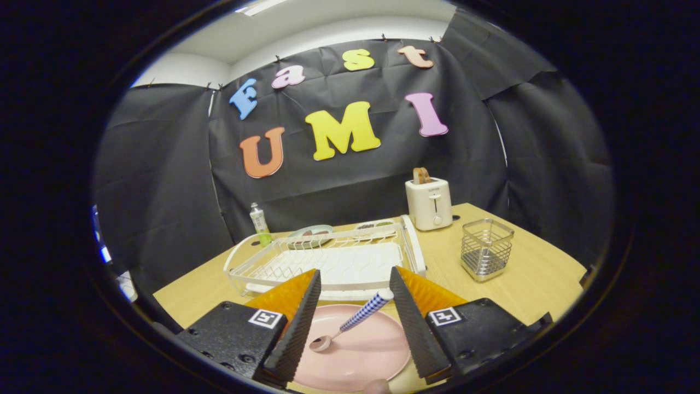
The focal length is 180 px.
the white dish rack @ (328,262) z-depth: 45cm
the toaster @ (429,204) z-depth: 53cm
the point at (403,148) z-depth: 84cm
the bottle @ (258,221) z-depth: 66cm
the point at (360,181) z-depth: 89cm
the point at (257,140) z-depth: 88cm
